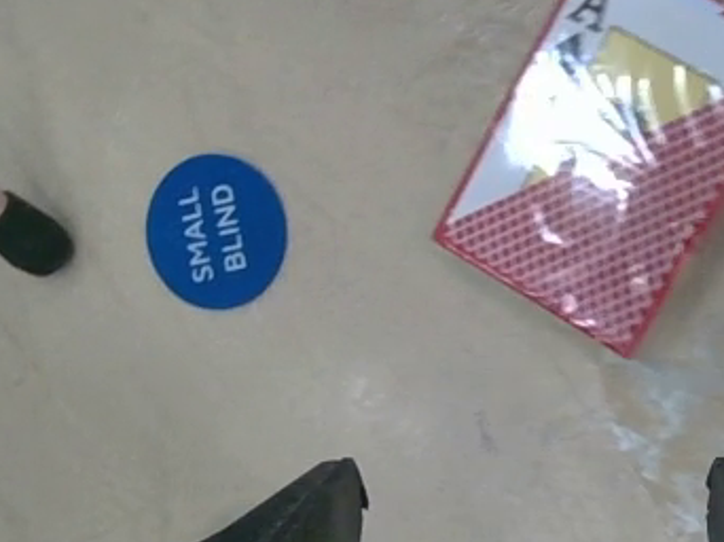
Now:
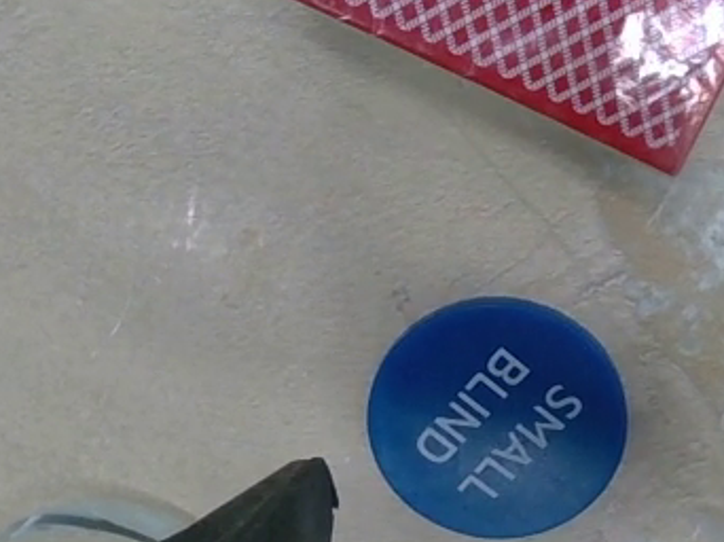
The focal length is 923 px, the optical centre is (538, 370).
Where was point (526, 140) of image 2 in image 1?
[563, 333]
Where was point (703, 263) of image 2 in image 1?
[664, 421]
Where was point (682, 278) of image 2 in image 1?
[650, 429]
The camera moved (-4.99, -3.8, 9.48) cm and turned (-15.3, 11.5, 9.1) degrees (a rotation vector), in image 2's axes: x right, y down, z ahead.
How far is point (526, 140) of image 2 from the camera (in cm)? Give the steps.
Match in image 1: (563, 333)
Lens distortion: small
With the camera's turn undone = (563, 333) rotated by (15.3, -11.5, -9.1) degrees = (345, 86)
Shift in x = 345 − 526 = -181 px
Pixels from centre = 345 − 538 = -193 px
Depth = (focal length × move right − pixels from centre × move ahead) / shift = (923 × (-4.99) − (-193) × 9.48) / (-181) = (-4605.77 − (-1829.64)) / (-181) = -2776.13 / (-181) = 15.3 cm
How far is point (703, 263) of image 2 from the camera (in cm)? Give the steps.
Match in image 1: (664, 421)
Lens distortion: small
With the camera's turn undone = (664, 421) rotated by (15.3, -11.5, -9.1) degrees = (465, 166)
Shift in x = 465 − 703 = -238 px
Pixels from centre = 465 − 538 = -73 px
Depth = (focal length × move right − pixels from centre × move ahead) / shift = (923 × (-4.99) − (-73) × 9.48) / (-238) = (-4605.77 − (-692.04)) / (-238) = -3913.73 / (-238) = 16.4 cm
